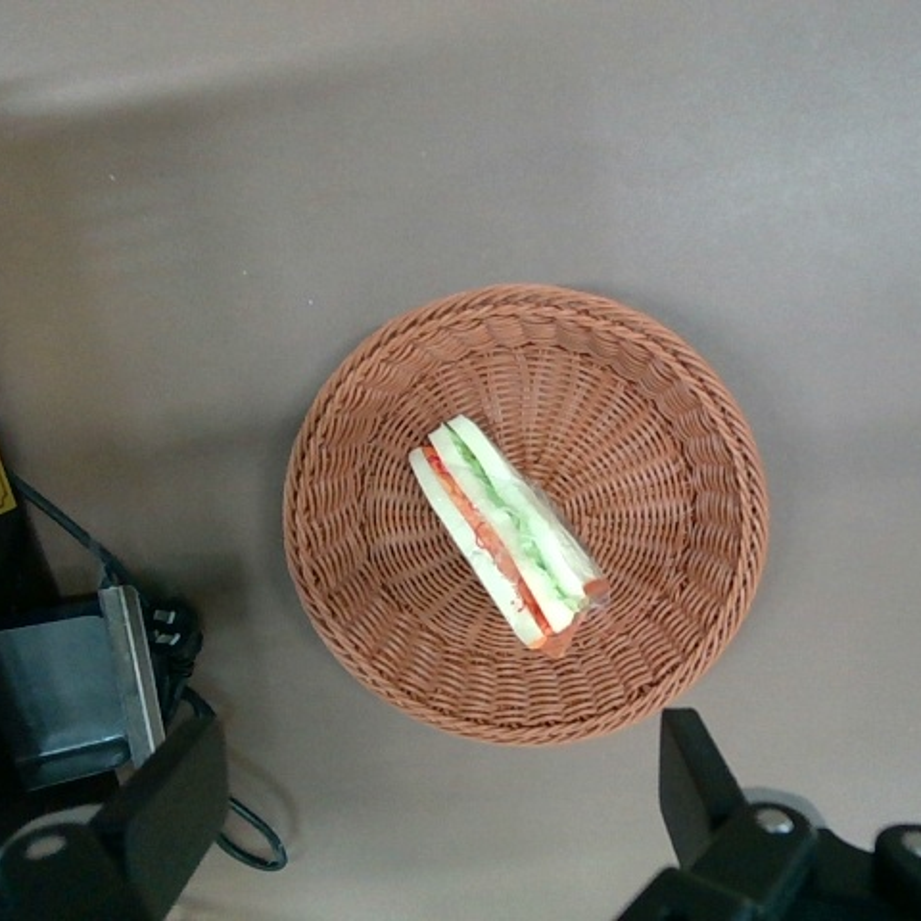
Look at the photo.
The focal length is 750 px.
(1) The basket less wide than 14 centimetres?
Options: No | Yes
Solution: No
